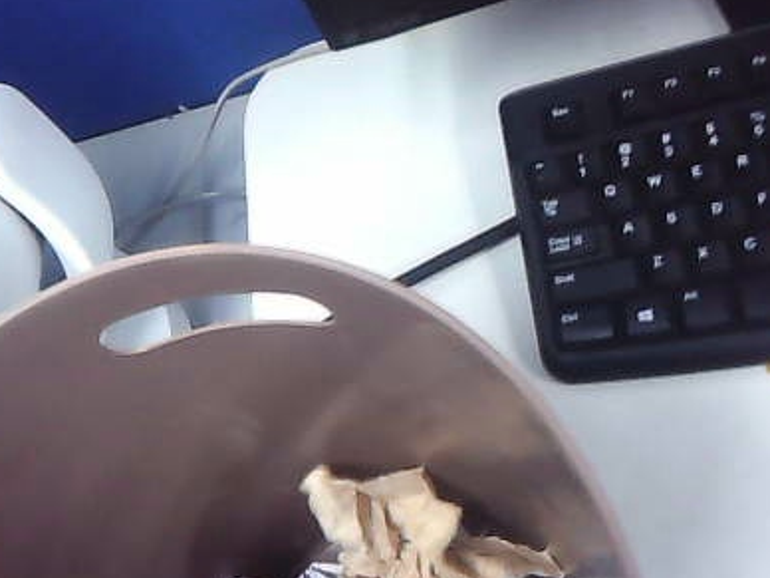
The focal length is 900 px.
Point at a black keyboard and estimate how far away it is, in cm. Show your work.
Pixel: (719, 195)
Opposite edges: (710, 40), (764, 360)
Size in pixels = √((764 − 710)² + (360 − 40)²) = 325 px
Physical size ≈ 14.7 cm
Distance = focal length × physical size / size in pixels = 900 × 14.7 / 325 = 40.7 cm
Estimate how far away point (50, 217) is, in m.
0.406
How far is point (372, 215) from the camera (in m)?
0.481
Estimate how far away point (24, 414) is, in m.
0.258
